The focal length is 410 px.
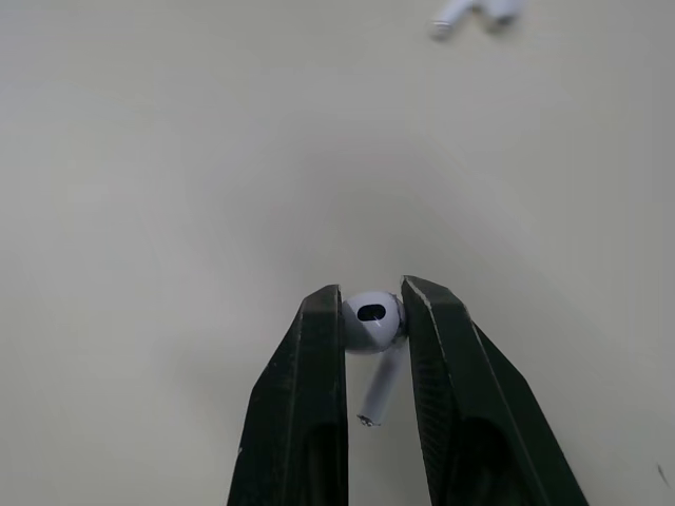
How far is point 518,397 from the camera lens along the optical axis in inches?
2.46

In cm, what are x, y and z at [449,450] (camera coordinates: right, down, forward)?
(1.7, 3.0, 6.4)

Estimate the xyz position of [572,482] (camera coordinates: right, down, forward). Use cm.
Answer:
(3.1, 3.0, 5.4)

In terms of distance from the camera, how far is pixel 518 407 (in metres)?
0.06

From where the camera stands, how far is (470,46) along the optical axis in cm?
14.7

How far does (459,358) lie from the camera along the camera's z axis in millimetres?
67

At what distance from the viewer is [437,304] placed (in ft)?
0.26

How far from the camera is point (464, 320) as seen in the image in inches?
2.89

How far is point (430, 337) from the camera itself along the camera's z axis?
7.4 centimetres

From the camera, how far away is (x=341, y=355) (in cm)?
7.0

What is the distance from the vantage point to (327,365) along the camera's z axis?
0.221 ft

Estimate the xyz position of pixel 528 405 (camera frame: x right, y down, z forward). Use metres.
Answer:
(0.029, 0.023, 0.062)
